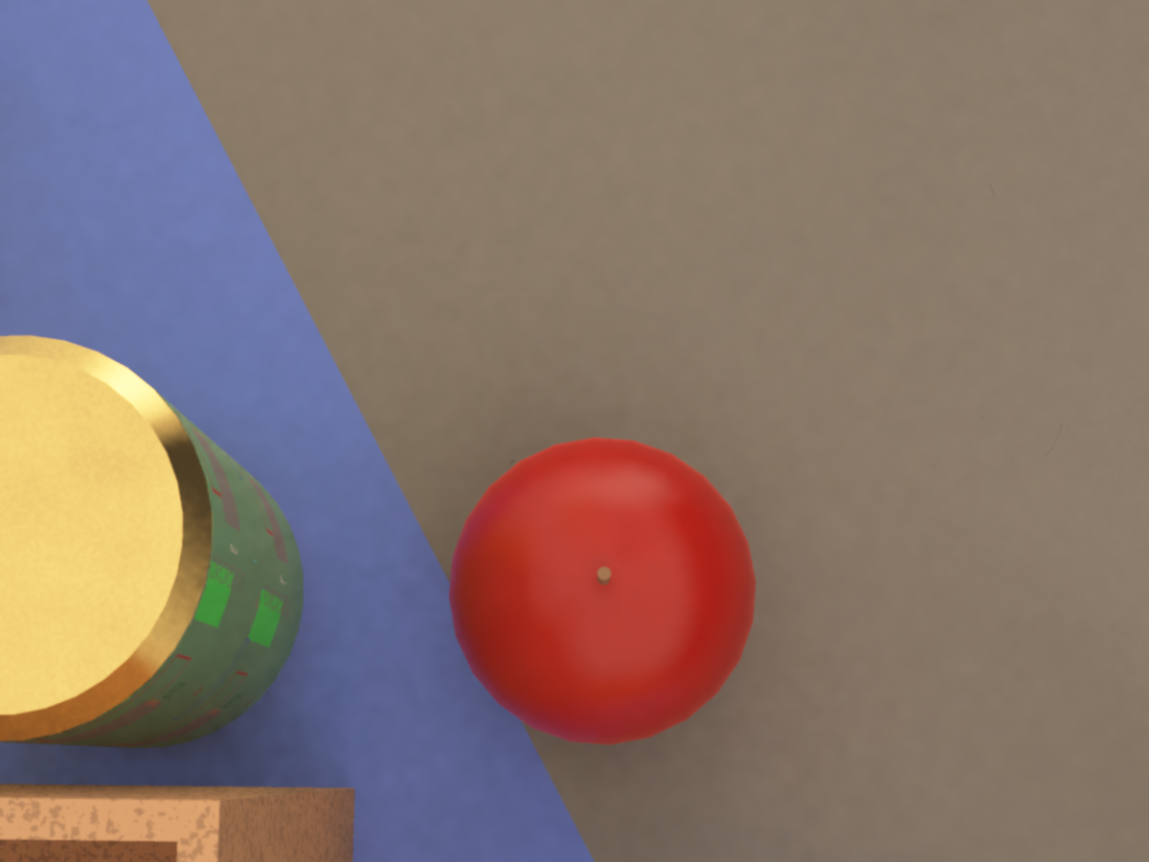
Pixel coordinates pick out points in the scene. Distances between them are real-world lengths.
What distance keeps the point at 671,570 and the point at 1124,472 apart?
119 mm

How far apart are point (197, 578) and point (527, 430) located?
136 mm

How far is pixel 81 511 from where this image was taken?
0.34 m

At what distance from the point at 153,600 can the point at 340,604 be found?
123 millimetres

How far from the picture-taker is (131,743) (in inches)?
16.06

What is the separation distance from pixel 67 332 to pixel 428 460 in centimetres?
8.5

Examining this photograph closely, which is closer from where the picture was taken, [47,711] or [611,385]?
[47,711]

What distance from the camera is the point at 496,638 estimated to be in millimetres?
407

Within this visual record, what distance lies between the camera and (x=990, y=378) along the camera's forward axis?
1.521 feet

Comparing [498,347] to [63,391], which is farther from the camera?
[498,347]

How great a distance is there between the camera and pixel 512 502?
0.41m

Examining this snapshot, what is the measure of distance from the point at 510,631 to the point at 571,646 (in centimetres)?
1.2

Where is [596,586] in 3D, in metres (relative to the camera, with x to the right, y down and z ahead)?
(0.004, 0.030, 0.399)

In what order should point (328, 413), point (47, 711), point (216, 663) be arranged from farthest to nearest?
point (328, 413) → point (216, 663) → point (47, 711)

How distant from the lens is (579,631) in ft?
1.31

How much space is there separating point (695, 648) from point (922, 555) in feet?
0.25

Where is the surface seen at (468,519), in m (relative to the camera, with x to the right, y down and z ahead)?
(-0.021, 0.018, 0.423)

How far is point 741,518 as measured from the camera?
459mm

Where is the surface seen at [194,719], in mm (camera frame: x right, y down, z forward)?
(-74, 56, 409)

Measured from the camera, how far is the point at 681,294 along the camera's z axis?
46.7cm

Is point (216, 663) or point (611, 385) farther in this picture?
point (611, 385)

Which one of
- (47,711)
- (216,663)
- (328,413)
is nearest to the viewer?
(47,711)

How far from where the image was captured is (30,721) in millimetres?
333
